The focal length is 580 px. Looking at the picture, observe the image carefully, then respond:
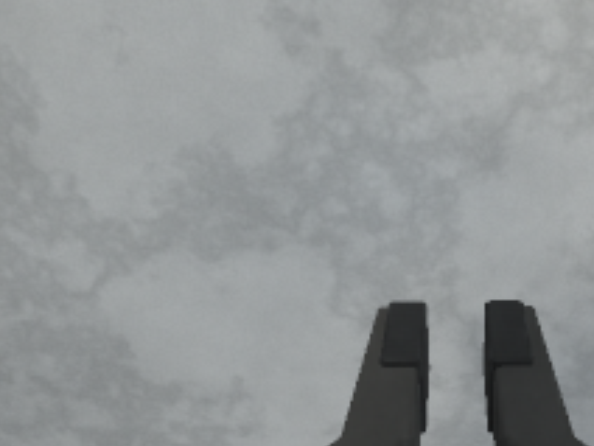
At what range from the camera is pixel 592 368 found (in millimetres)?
174

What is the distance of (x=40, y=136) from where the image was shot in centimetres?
17.2

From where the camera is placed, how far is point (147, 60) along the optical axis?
6.09 inches

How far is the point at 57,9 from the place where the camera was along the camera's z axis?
0.503ft

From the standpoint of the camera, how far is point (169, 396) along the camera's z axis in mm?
214

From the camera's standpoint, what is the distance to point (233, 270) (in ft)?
0.597

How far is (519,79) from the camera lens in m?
0.135

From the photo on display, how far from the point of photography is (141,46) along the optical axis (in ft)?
0.502
